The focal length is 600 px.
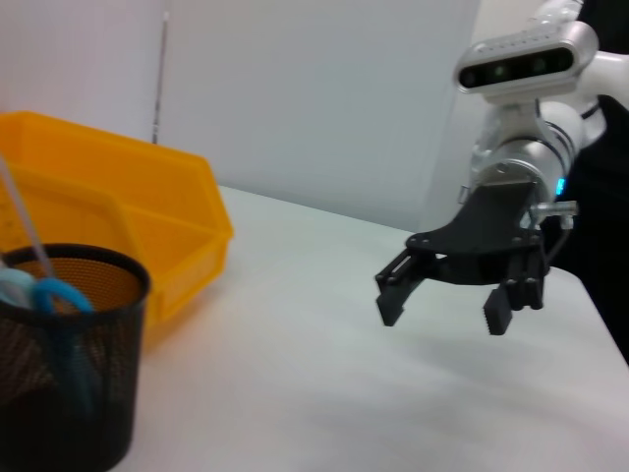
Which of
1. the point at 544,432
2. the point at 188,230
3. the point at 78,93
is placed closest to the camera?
the point at 544,432

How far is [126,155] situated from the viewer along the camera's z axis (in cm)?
53.1

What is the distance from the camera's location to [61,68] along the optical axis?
2.023 feet

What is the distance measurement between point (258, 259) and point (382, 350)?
19.1 centimetres

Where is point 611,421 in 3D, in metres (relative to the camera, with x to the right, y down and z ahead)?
(0.238, 0.143, 0.473)

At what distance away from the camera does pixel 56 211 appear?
41.2 cm

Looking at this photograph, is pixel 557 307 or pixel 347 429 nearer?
pixel 347 429

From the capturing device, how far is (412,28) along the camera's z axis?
0.777 m

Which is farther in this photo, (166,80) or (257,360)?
(166,80)

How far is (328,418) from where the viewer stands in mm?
411

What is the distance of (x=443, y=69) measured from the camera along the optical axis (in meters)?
0.791

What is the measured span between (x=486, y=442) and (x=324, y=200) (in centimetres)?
50.7

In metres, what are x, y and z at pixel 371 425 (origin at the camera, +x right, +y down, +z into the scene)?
(0.043, 0.128, 0.412)

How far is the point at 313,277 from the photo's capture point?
0.621 m

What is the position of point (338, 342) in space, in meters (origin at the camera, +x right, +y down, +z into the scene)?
(0.026, 0.088, 0.506)

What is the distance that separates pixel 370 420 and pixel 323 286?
20.6 centimetres

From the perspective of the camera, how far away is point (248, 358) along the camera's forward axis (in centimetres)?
45.9

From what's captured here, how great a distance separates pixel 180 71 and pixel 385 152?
306 millimetres

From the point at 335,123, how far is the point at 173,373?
1.637ft

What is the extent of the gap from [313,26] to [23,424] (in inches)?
24.77

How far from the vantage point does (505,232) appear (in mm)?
373

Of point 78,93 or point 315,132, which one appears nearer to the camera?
point 78,93

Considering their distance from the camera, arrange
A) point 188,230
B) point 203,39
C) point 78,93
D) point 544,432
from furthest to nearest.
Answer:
point 203,39
point 78,93
point 188,230
point 544,432
